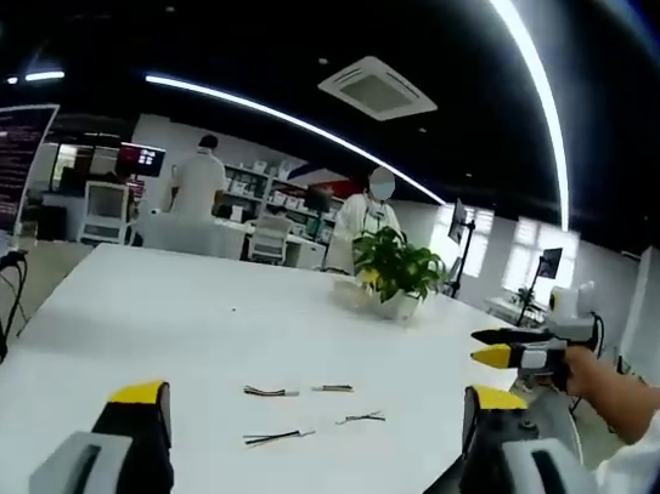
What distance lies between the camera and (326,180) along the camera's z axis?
6.67 meters

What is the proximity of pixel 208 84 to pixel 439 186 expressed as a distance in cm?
515.4

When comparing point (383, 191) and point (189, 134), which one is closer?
point (383, 191)

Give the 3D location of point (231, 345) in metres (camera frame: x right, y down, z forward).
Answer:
(-0.198, 0.195, 0.461)

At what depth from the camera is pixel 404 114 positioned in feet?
8.81

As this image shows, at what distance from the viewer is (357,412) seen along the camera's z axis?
0.36 metres

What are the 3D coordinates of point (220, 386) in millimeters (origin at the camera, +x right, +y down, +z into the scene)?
(-170, 214, 329)

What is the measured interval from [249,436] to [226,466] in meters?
0.06

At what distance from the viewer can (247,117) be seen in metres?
4.78

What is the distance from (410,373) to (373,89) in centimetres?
267.8

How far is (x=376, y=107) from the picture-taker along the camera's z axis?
2732 mm

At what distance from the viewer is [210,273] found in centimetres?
89.0

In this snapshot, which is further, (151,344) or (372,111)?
(372,111)

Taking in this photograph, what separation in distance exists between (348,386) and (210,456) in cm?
29.4

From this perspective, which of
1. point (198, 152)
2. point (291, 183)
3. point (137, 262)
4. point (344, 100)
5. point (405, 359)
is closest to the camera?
point (405, 359)

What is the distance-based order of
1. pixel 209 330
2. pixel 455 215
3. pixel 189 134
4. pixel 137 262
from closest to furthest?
pixel 209 330
pixel 137 262
pixel 455 215
pixel 189 134

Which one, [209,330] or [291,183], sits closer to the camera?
[209,330]

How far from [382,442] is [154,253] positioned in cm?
107.9

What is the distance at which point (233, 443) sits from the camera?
0.745 feet

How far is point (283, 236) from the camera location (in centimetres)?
330.0

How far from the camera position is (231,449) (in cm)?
21.5

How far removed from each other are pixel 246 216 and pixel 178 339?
5394mm

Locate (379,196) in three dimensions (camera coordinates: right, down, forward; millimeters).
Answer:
(376, -389, 1893)
